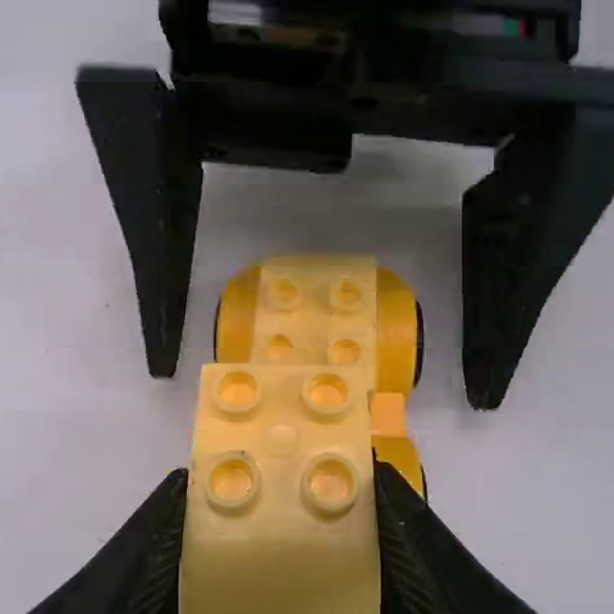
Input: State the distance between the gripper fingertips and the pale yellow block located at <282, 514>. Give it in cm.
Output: Distance is 1.3 cm.
